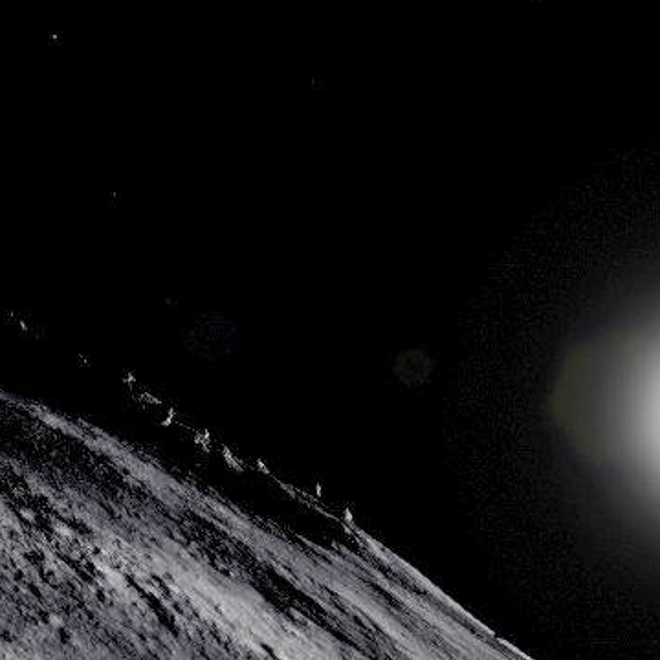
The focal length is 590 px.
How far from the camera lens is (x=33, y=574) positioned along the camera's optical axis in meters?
14.0

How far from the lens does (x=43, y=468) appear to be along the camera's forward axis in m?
29.6

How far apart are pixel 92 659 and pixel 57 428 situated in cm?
3532

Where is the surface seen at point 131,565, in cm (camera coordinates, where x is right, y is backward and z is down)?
(-702, -2025, 842)

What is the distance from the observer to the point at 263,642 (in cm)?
1926

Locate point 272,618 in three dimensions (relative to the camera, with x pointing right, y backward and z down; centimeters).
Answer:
(-244, -2404, 1226)

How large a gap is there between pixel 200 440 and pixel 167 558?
4251 cm

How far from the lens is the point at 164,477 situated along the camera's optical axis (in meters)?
46.4

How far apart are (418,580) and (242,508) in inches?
1319

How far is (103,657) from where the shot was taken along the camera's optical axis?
11.1m

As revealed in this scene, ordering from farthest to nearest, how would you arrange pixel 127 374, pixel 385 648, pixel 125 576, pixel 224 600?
1. pixel 127 374
2. pixel 385 648
3. pixel 224 600
4. pixel 125 576

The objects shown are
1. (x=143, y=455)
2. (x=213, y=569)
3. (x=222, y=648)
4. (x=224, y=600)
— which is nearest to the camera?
(x=222, y=648)

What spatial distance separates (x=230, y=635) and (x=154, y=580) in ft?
12.0

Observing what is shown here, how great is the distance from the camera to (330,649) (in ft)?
78.7

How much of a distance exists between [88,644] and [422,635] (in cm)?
3684

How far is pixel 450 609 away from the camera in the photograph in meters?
69.1

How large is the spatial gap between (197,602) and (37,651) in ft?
35.4

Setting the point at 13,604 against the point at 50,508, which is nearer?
the point at 13,604

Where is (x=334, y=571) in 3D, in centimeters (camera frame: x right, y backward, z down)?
(35, -4782, 2031)

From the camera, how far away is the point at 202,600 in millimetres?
20667

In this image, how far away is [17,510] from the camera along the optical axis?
65.8ft

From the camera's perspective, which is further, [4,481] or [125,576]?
[4,481]

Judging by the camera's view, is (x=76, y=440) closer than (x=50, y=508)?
No
